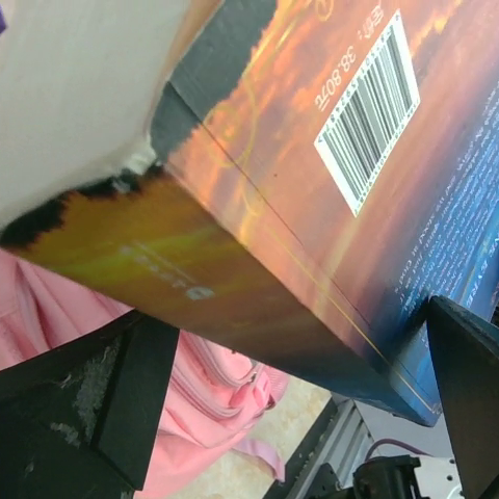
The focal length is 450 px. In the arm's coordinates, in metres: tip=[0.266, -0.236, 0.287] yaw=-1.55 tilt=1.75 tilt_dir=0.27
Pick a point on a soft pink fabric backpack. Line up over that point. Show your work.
Soft pink fabric backpack: pixel (24, 311)
Going straight down, the gripper lands at: (299, 307)
Error right in the image ≈ -0.029 m
Error up in the image ≈ 0.112 m
Image right, in the arm's axes = (cos(yaw), sin(yaw)) = (cos(-1.55), sin(-1.55)) = (0.021, -1.000)
Image up, in the arm's axes = (-sin(yaw), cos(yaw)) = (1.000, 0.021)
Move = error right × image right + error up × image up = -0.029 × (0.021, -1.000) + 0.112 × (1.000, 0.021) = (0.111, 0.031) m
Goal = tip + move = (0.266, -0.236) + (0.111, 0.031) = (0.377, -0.205) m
Distance to move = √(0.111² + 0.031²) = 0.115 m
Lined up to begin with (within 0.02 m)? 0.115 ≥ 0.02, so no
